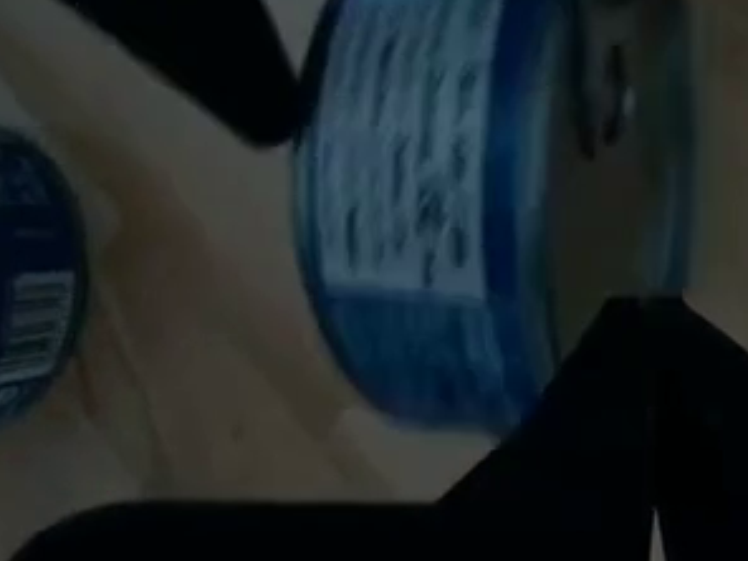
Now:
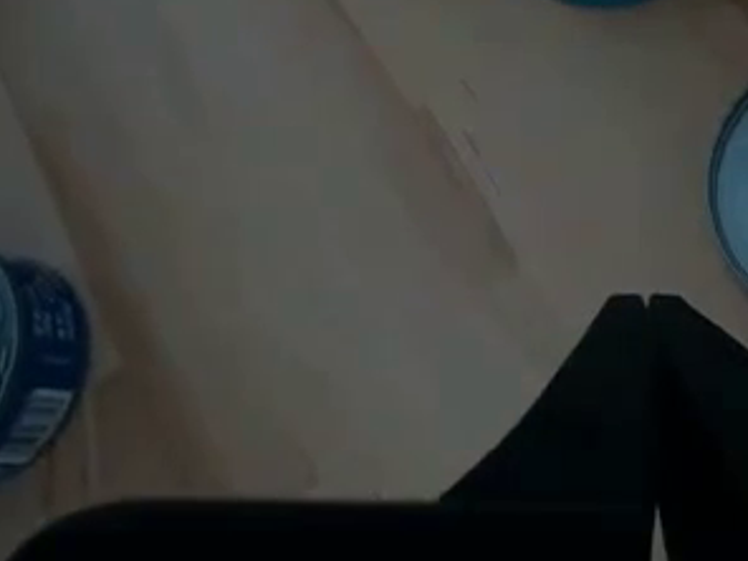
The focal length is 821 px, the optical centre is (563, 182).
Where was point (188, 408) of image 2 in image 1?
[226, 252]
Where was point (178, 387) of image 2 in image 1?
[205, 230]
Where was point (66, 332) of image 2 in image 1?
[34, 194]
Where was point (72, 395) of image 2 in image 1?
[73, 276]
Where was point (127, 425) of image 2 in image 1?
[157, 296]
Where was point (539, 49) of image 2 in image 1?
out of view
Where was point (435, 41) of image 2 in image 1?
out of view
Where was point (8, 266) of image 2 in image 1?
out of view
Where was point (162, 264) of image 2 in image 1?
[132, 76]
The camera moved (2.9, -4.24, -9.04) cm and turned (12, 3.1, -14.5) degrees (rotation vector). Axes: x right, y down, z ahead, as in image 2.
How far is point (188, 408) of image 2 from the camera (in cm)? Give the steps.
Match in image 1: (226, 252)
Lens distortion: small
With the camera's turn undone = (226, 252) rotated by (-12, -3.1, 14.5) degrees = (133, 334)
Disparity in y = 334 - 408 = -74 px
Pixels from centre = 334 - 182 = 152 px
Depth = (focal length * move down - pixels from centre * move ahead) / disparity = (821 * (-4.24) - 152 * (-9.04)) / (-74) = (-3481.04 - (-1374.08)) / (-74) = -2106.96 / (-74) = 28.5 cm
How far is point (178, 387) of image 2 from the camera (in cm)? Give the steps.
Match in image 1: (205, 230)
Lens distortion: small
With the camera's turn undone = (205, 230) rotated by (-12, -3.1, 14.5) degrees = (119, 306)
Disparity in y = 306 - 387 = -81 px
Pixels from centre = 306 - 182 = 124 px
Depth = (focal length * move down - pixels from centre * move ahead) / disparity = (821 * (-4.24) - 124 * (-9.04)) / (-81) = (-3481.04 - (-1120.96)) / (-81) = -2360.08 / (-81) = 29.1 cm
